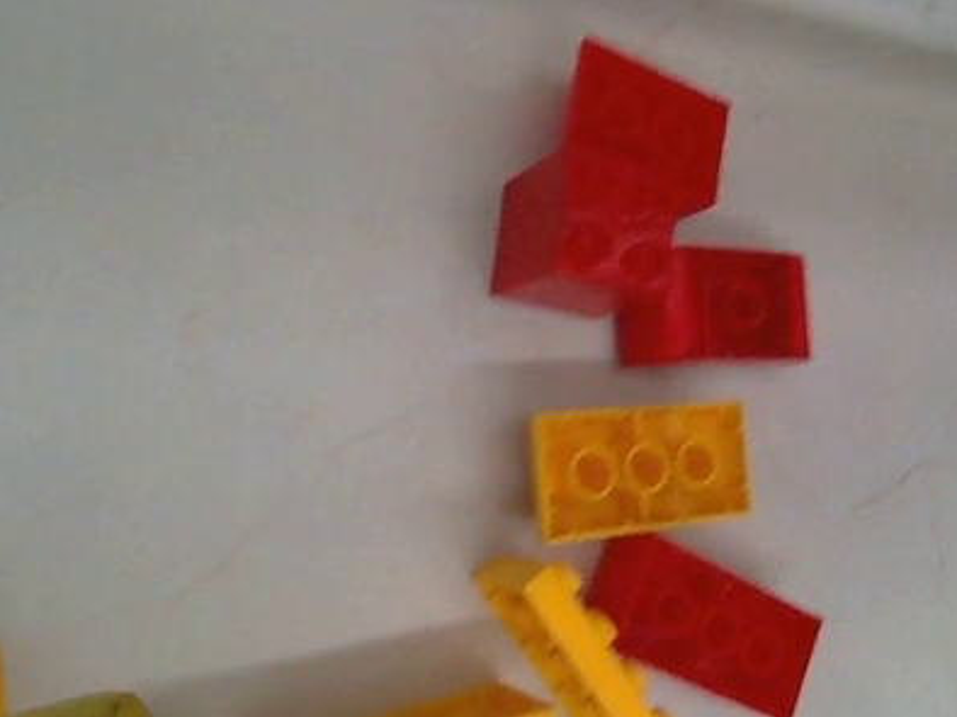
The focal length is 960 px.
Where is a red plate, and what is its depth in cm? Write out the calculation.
Pixel: (705, 628)
Opposite edges: (678, 676), (725, 570)
Span in pixels = sqrt((725 - 678)^2 + (676 - 570)^2) = 116 px
Actual span: about 3.0 cm
Depth = focal length * actual span / span in pixels = 960 * 3.0 / 116 = 24.8 cm
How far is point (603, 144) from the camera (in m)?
0.247
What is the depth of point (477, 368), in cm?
24.8
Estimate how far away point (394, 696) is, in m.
0.230
